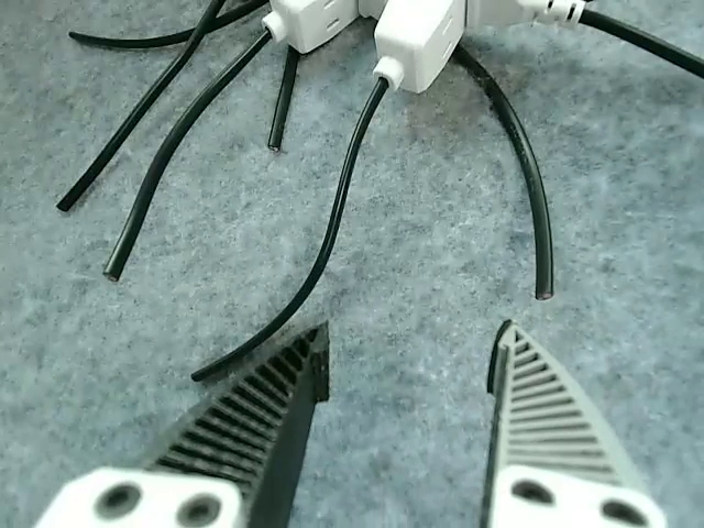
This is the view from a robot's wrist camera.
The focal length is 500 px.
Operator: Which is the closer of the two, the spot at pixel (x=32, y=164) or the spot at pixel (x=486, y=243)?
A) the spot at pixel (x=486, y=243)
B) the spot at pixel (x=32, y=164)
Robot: A
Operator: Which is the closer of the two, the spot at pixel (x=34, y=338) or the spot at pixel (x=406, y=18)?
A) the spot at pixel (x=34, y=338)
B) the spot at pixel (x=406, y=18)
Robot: B
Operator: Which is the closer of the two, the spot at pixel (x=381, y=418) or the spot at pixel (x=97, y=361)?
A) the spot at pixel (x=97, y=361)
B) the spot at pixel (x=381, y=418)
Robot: B
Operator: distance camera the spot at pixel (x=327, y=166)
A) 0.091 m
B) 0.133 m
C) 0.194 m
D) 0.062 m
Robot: C
